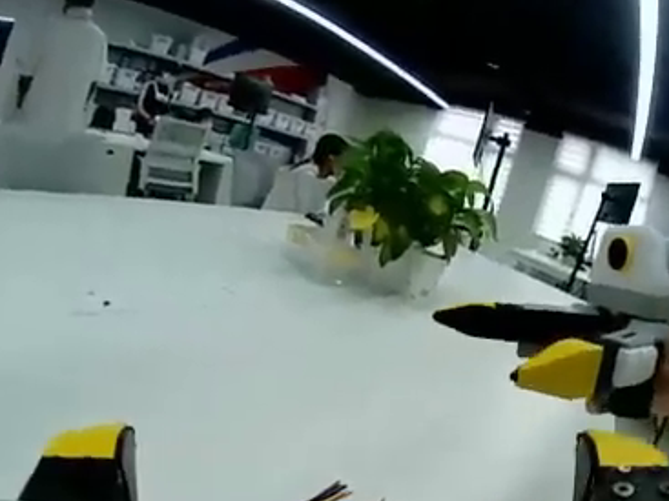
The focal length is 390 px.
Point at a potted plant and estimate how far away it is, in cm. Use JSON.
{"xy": [414, 212], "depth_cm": 75.0}
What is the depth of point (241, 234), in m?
0.93
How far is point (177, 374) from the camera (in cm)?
34.3
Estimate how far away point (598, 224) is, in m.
2.77
